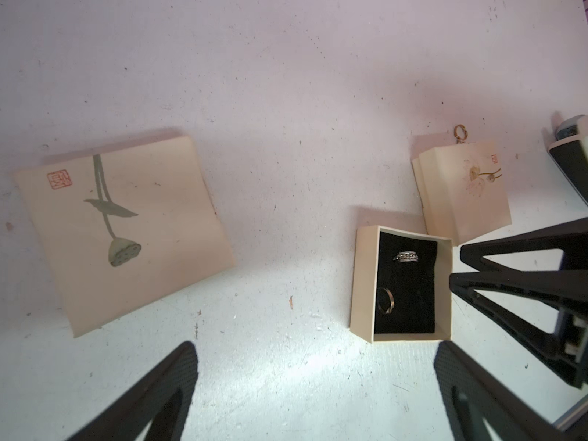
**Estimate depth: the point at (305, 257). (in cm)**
About 20.3cm.

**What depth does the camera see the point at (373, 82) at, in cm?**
About 24.2cm from the camera.

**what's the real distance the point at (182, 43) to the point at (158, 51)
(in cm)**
That's roughly 1.8cm.

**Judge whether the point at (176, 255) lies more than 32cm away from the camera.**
No.

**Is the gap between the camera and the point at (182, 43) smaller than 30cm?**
Yes.

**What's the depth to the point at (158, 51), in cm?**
The camera is 18.4cm from the point at (158, 51).

